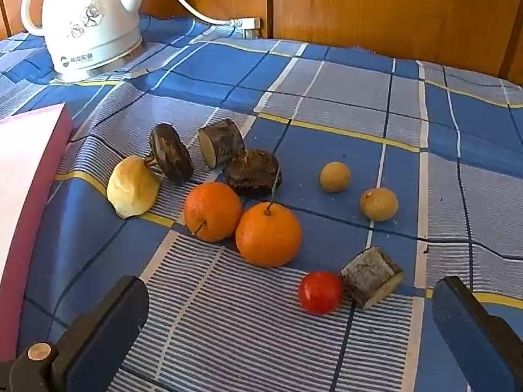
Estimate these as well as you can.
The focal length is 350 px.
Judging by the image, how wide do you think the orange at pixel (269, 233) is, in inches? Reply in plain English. 1.6 in or so.
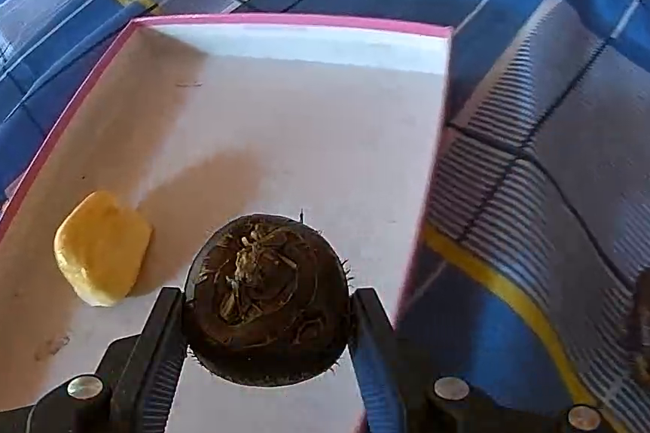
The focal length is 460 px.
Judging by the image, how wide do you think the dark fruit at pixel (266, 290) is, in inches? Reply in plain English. 1.6 in or so.
